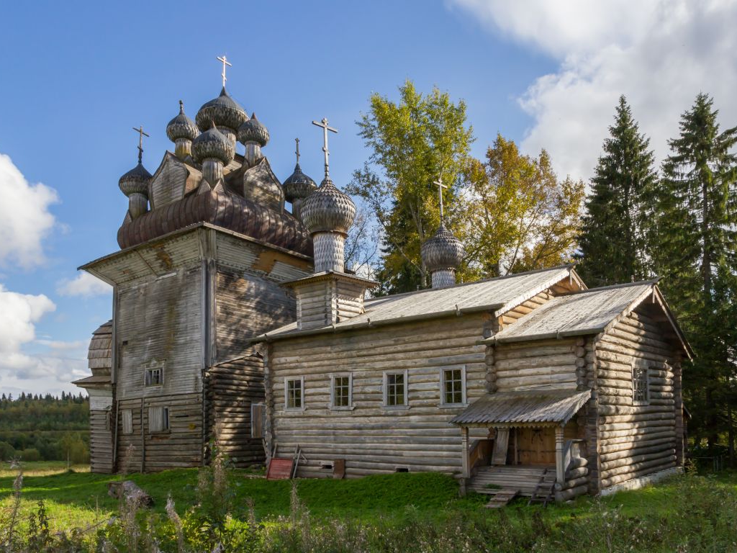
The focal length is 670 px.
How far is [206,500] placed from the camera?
7666mm

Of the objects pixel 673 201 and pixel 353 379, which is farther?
pixel 673 201

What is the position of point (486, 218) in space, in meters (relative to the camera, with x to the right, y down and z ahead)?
(5.25, -2.59, 30.01)

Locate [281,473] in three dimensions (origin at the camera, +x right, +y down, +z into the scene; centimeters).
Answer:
(-250, 566, 1934)

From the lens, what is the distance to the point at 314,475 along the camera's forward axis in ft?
62.6

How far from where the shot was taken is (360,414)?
18390 millimetres

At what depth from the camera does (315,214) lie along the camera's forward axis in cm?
2159

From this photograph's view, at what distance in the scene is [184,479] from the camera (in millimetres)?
20869

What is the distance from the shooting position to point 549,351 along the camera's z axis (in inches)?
601

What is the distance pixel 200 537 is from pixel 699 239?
2422 cm

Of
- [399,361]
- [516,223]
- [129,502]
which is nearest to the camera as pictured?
[129,502]

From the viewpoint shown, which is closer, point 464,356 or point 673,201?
point 464,356

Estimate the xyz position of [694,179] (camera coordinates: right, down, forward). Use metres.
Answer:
(12.98, -3.86, 26.81)

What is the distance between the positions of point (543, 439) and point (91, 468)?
20.6m

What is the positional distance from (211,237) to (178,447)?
7.51 meters

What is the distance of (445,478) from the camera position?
1566cm

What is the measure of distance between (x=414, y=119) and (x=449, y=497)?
64.9 ft

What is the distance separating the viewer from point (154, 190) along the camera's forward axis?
1085 inches

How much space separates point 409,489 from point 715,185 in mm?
18837

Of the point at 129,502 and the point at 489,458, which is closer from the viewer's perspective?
the point at 129,502

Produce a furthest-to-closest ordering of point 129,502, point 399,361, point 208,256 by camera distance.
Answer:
point 208,256
point 399,361
point 129,502

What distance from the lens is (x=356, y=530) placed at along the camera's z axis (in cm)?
884

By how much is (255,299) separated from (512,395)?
13114mm
